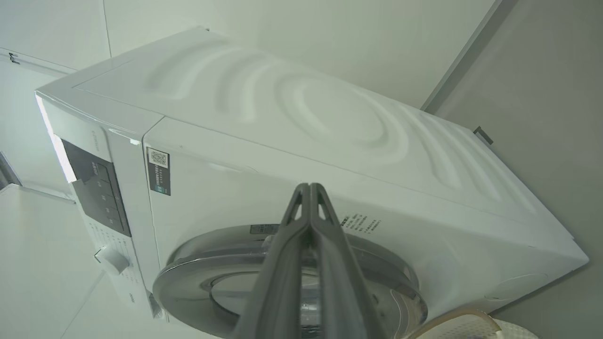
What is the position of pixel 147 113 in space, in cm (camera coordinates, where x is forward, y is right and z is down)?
(23.5, -15.8, -7.5)

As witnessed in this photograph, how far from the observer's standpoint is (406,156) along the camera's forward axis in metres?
0.376

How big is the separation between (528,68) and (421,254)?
618mm

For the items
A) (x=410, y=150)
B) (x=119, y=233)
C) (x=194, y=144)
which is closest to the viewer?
(x=194, y=144)

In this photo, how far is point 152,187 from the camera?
255mm

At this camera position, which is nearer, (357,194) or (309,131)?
(357,194)

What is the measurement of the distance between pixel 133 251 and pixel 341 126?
1.249 feet

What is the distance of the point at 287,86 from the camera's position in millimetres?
411

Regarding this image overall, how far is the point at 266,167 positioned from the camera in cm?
24.3

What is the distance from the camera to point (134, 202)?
0.275 metres

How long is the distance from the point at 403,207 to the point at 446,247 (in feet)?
0.303

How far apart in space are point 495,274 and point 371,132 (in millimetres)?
289

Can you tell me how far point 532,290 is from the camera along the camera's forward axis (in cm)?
36.9

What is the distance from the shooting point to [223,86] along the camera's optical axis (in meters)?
0.330

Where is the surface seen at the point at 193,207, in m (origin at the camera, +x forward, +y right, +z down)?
(0.273, -0.127, 0.025)

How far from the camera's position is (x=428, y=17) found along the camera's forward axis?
629 millimetres

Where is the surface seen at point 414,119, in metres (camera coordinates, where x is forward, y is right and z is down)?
(0.544, 0.269, -0.159)

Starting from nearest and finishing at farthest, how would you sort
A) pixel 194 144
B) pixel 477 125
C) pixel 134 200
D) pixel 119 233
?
pixel 194 144, pixel 134 200, pixel 119 233, pixel 477 125

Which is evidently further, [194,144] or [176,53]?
[176,53]

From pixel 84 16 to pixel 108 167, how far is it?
798 millimetres

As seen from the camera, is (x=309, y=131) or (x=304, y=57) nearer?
(x=309, y=131)

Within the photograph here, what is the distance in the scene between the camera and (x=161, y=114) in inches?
9.56

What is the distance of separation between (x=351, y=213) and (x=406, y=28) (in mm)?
663
